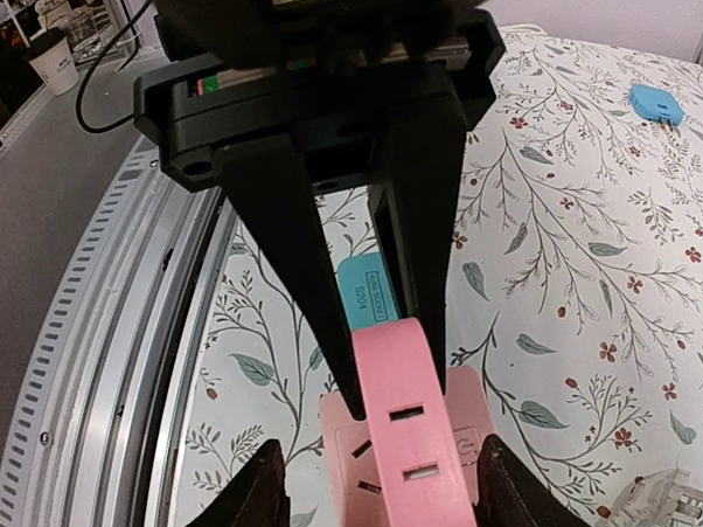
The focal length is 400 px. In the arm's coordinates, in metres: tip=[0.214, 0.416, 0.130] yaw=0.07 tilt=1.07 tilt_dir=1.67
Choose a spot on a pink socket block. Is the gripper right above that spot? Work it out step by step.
Pink socket block: pixel (426, 451)
Going straight down, the gripper lands at: (380, 456)
Error right in the image ≈ 0.011 m
Error up in the image ≈ -0.003 m
Image right, in the arm's axes = (cos(yaw), sin(yaw)) = (cos(0.07), sin(0.07)) = (0.998, 0.070)
Image up, in the arm's axes = (-sin(yaw), cos(yaw)) = (-0.070, 0.998)
Move = error right · image right + error up · image up = 0.011 · (0.998, 0.070) + (-0.003) · (-0.070, 0.998) = (0.011, -0.002) m
Target = tip + move = (0.214, 0.416) + (0.011, -0.002) = (0.225, 0.414) m
Distance to move = √(0.011² + (-0.002)²) = 0.011 m
Lined up (within 0.02 m)? 0.011 < 0.02, so yes
